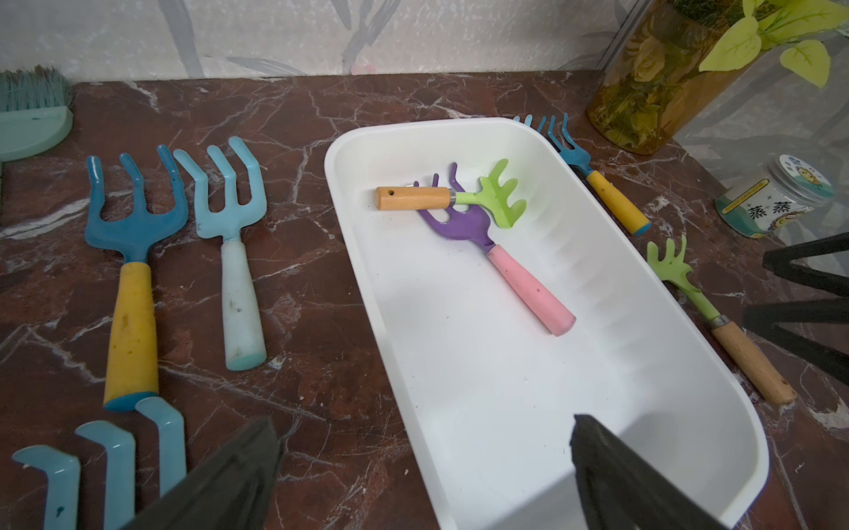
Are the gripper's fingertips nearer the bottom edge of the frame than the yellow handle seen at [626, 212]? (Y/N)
Y
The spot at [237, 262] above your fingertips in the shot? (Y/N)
Y
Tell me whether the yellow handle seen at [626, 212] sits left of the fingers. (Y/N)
N
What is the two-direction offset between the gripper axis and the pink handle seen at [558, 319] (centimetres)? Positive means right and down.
(+12.6, +8.0)
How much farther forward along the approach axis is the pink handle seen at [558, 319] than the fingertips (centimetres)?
16.2
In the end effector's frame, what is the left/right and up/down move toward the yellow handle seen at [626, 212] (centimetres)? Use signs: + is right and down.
(+27.0, +3.4)
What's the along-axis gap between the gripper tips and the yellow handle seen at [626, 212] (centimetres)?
31.8
